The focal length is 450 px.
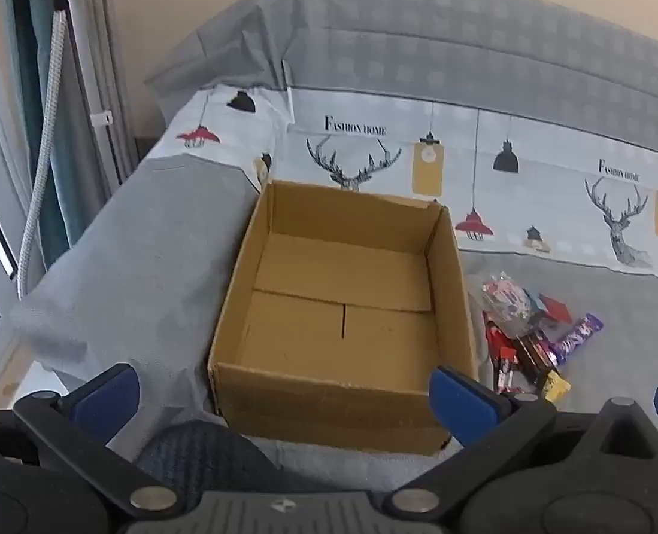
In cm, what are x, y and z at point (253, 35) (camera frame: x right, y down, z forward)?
(-14.6, -47.6, 82.0)

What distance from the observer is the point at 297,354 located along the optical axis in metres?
0.588

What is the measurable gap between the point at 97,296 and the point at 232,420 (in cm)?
21.3

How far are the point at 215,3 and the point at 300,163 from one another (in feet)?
1.565

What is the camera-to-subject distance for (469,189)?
873 mm

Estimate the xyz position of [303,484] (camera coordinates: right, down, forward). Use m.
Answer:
(-0.027, 0.266, 0.499)

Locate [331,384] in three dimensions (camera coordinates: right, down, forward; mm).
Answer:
(4, 119, 440)

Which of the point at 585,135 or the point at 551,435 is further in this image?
the point at 585,135

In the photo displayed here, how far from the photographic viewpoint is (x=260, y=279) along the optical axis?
66.9 cm

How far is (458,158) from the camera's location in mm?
873

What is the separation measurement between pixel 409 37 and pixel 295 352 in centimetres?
64.7

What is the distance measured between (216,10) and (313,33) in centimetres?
30.6

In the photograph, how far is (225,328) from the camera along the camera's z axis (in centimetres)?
50.1

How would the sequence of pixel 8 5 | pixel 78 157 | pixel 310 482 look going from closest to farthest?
pixel 310 482, pixel 8 5, pixel 78 157

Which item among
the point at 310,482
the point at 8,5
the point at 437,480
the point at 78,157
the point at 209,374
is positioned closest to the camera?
the point at 437,480

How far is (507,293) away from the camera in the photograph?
71.1cm

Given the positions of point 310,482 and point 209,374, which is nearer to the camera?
point 209,374

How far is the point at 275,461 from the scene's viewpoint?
1.673 feet

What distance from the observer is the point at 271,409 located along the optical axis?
1.568 feet

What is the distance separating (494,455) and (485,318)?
65.6 cm

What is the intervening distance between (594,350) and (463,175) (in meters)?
0.431

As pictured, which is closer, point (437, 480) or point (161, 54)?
point (437, 480)

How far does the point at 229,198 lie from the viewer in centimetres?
62.8
